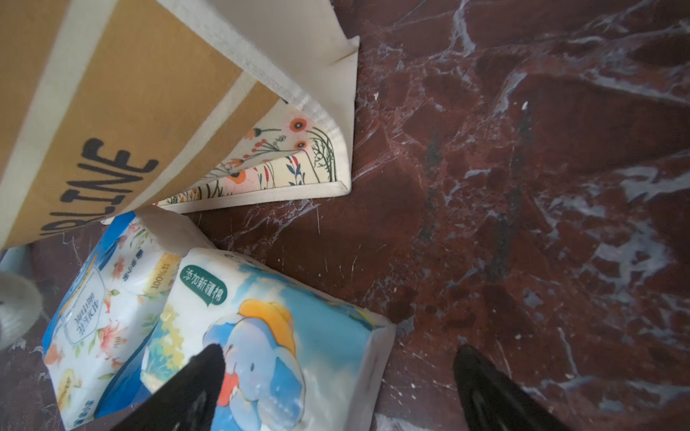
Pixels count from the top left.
Tell me how far into the scene the elephant pack at (x=269, y=335) sits, measured from the camera. Give it in millimetres.
122 mm.

Check: the spot at (x=267, y=235) nearer than 490 mm to camera?
Yes.

Ranking the spot at (x=321, y=35) and the spot at (x=322, y=416) by distance from the camera, which comes out farther?
The spot at (x=321, y=35).

Find the distance between the elephant pack at (x=269, y=335) and the blue-white pack at (x=101, y=306). Give it in millimetres.
139 mm.

If you stretched a string from the spot at (x=592, y=278) straight to the spot at (x=105, y=211), how long would it be in millimetres?
283 mm.

